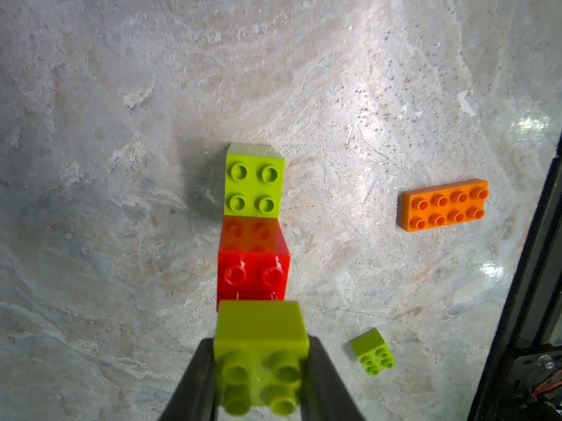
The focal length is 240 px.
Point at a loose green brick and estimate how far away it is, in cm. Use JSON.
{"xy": [373, 352], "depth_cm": 24.7}
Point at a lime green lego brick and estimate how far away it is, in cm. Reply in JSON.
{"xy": [261, 339], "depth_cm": 7.8}
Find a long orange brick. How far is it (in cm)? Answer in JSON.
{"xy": [444, 205], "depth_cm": 19.5}
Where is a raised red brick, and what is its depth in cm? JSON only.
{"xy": [252, 272], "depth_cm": 11.3}
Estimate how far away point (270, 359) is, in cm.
7.9
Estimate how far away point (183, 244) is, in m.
0.206
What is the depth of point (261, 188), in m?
0.139
